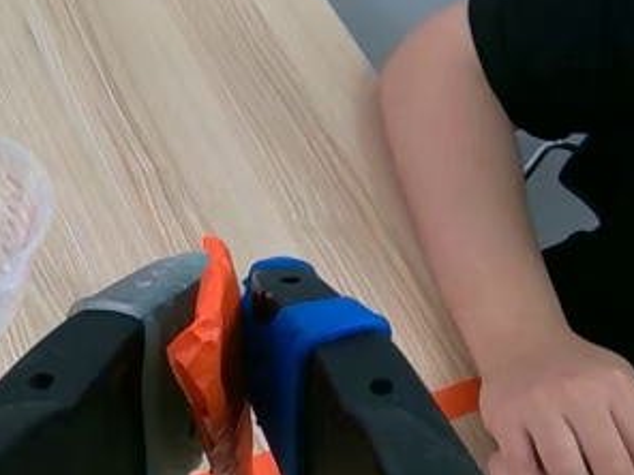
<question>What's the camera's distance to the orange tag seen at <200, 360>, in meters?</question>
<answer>About 0.106 m.</answer>
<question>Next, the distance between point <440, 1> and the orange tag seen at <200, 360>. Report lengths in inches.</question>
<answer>I'd say 34.5 in.</answer>
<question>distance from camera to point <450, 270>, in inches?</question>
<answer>Roughly 21.1 in from the viewpoint.</answer>
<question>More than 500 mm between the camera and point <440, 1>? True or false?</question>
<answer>True.</answer>
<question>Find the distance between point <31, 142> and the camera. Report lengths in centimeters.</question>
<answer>The camera is 52.1 cm from point <31, 142>.</answer>
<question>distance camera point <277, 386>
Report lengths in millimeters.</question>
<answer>Roughly 110 mm.</answer>
